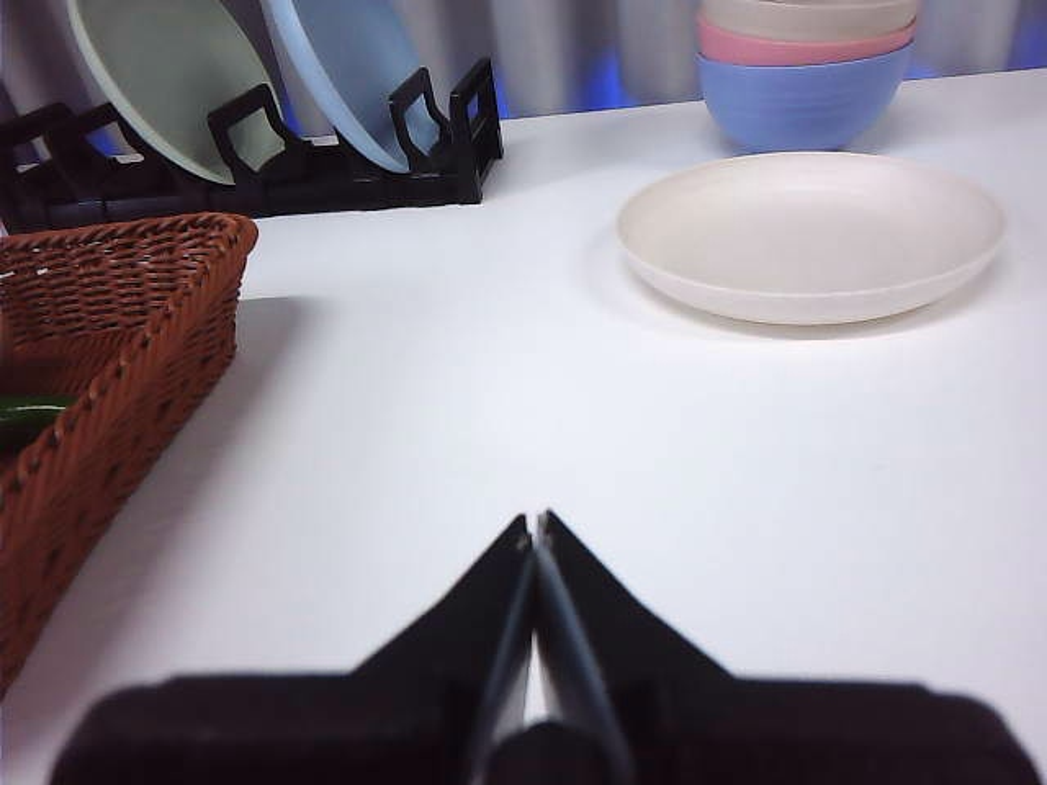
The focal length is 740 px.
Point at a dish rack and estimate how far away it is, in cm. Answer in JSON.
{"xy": [82, 187], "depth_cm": 61.9}
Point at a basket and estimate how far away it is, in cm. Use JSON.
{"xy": [121, 309], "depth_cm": 41.2}
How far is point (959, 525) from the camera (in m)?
0.249
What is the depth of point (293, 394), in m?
0.367
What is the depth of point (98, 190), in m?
0.623
